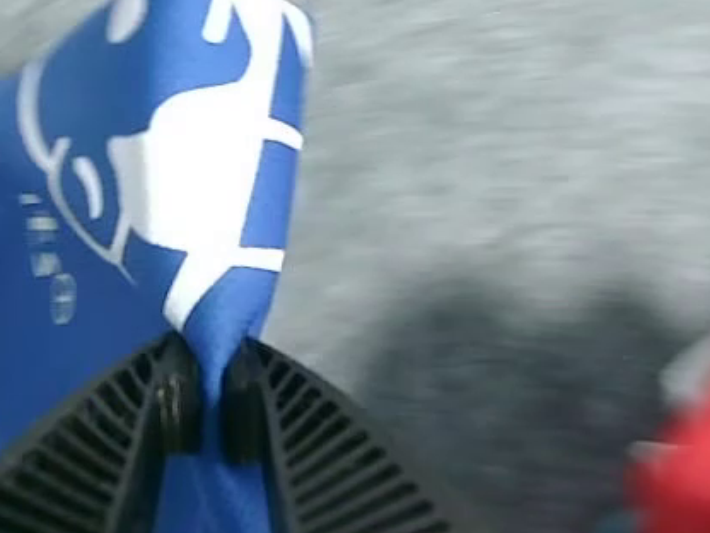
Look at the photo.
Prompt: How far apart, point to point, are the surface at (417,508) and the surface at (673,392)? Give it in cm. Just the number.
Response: 18.1

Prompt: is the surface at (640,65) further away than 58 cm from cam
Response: no

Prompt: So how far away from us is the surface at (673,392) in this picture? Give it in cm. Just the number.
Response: 25.0

